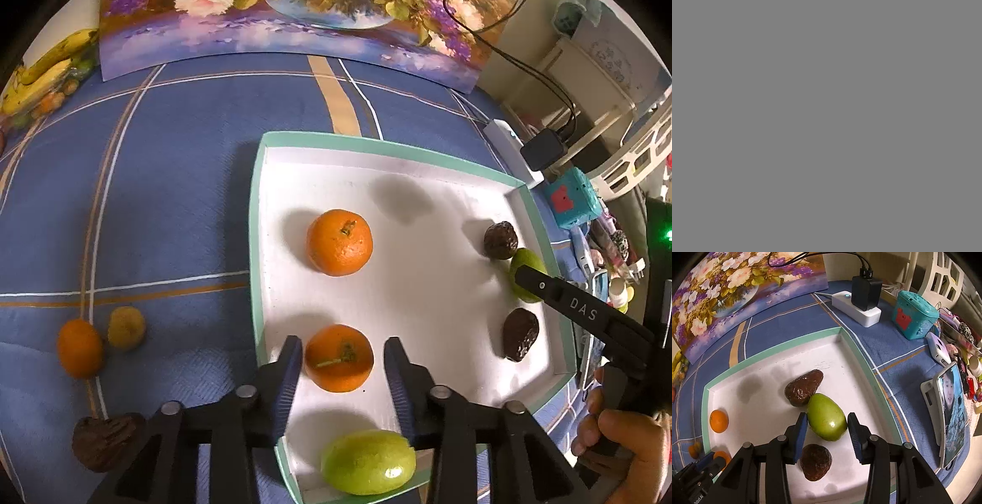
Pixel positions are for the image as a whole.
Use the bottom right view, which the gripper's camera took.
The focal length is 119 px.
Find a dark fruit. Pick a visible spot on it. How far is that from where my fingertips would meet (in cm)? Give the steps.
Where the fingertips would meet: at (827, 417), depth ≈ 12.9 cm
Dark fruit: at (804, 388), depth ≈ 13.0 cm
Forward = object depth − fingertip depth = 13.0 − 12.9 = 0.1 cm
Right of the fingertips ≈ -2.6 cm
Down from the fingertips ≈ -3.3 cm
Straight-line distance = √(forward² + right² + down²) = √(0.1² + (-2.6)² + (-3.3)²) = 4.2 cm
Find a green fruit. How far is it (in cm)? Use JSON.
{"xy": [826, 416], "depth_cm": 10.3}
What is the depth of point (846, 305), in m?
0.203
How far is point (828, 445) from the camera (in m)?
0.128
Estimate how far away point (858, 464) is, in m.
0.116
